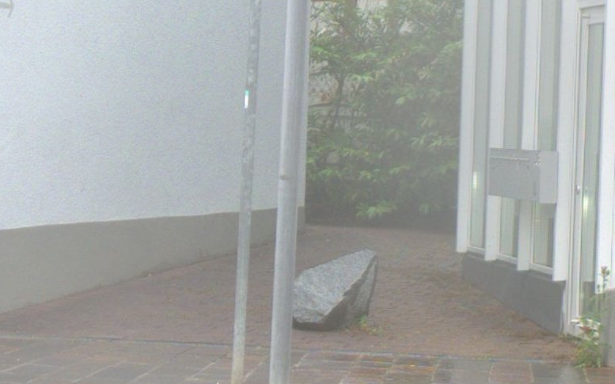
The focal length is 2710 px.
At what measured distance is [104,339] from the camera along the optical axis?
16805mm

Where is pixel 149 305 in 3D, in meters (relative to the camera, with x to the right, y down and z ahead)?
(-1.09, 0.78, 18.69)

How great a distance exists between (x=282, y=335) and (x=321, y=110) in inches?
300

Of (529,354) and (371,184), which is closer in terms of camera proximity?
(529,354)

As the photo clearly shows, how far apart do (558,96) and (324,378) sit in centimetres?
397

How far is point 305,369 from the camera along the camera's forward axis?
1560 cm

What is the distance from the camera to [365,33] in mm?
26715

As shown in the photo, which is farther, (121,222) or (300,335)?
(121,222)

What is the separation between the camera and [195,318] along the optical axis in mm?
17936

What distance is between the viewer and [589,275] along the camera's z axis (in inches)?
688

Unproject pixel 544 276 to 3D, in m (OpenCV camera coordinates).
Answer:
(1.64, 0.58, 18.83)

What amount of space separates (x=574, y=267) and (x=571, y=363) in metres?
2.34

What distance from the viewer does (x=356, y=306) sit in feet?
57.4

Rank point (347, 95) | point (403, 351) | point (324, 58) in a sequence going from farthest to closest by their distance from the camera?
point (347, 95) → point (324, 58) → point (403, 351)

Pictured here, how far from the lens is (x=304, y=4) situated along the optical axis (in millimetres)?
23921

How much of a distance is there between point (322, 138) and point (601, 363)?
864 centimetres

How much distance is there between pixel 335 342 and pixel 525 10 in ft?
12.8

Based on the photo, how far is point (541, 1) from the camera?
65.3 ft

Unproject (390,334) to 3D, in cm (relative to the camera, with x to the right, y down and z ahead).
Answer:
(54, 92, 1769)

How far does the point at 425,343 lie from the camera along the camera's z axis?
56.1 ft

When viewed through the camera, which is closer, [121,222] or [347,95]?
[121,222]

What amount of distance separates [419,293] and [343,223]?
6526mm

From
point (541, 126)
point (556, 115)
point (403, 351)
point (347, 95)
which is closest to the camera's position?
point (403, 351)
